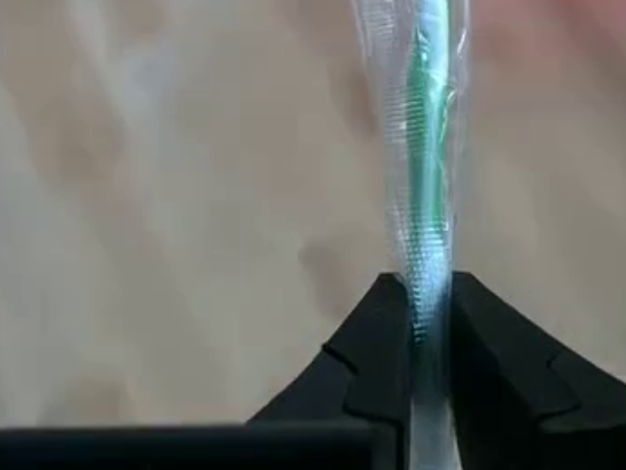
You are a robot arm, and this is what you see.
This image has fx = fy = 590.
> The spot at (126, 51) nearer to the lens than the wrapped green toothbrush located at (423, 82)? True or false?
False.
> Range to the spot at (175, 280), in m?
Approximately 0.26 meters.
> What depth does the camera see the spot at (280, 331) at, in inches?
It's 10 inches away.
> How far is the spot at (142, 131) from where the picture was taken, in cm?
The depth is 28 centimeters.
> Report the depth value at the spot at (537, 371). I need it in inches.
It's roughly 3 inches from the lens.
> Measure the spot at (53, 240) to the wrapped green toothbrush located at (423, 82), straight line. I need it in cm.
About 21 centimeters.
